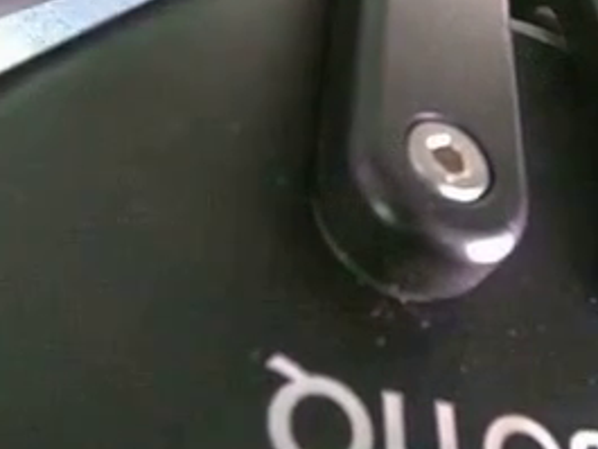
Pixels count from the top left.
I'd like the distance from the camera to pixel (170, 1). Tell me briefly.
It's roughly 8.6 cm from the lens.
Pixel (59, 265) is how far from pixel (109, 414)? Tell me briefly.
That's roughly 1.2 cm.
pixel (384, 14) further than 17 cm from cam
Return a boolean.
false
What's the distance to pixel (357, 337) from the camera position? Tell me briefly.
6.9 cm.
Along the viewing direction, how far away is pixel (299, 217)? Tell me briefly.
Looks like 7.5 cm.
